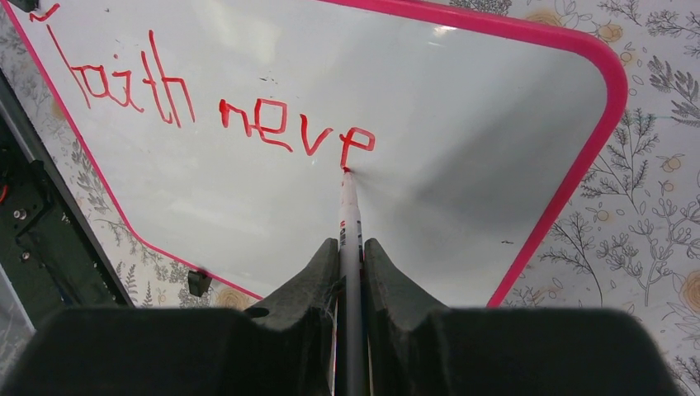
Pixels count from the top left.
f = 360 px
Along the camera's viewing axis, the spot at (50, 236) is 45 centimetres out.
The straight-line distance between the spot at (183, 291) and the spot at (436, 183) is 34 centimetres.
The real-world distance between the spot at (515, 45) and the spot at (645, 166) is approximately 26 centimetres.
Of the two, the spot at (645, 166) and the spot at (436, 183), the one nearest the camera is the spot at (436, 183).
